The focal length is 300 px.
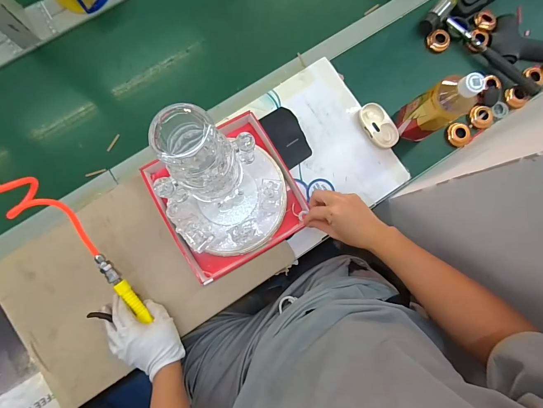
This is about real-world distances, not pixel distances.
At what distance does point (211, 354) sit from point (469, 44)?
0.814m

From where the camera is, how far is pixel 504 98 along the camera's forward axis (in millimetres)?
626

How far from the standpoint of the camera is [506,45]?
62.6 centimetres

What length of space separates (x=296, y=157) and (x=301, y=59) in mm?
211

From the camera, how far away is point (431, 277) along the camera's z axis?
15.88 inches

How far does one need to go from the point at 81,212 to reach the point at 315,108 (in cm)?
49.3

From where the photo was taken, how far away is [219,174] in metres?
0.330

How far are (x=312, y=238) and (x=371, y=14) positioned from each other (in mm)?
492

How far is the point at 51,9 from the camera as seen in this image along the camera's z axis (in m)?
0.615

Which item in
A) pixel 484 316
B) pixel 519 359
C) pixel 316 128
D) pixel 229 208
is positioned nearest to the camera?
pixel 519 359

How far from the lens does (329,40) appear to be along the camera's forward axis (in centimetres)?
62.9

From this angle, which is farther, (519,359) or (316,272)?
(316,272)

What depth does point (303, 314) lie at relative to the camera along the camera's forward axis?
46.4cm

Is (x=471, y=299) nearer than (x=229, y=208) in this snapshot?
Yes

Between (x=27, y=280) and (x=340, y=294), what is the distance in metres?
0.567

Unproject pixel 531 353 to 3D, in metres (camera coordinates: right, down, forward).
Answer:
(0.223, 0.128, 0.258)

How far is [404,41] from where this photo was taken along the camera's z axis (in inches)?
25.10

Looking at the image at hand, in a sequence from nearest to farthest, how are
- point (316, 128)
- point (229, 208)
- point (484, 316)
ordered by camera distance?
point (484, 316) < point (229, 208) < point (316, 128)

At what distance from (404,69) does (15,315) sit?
90.1cm

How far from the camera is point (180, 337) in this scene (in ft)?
1.796

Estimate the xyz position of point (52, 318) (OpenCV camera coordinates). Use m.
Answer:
(-0.398, 0.208, 0.548)

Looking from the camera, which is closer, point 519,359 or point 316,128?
point 519,359

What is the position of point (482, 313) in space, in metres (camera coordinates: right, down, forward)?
(0.254, 0.132, 0.362)
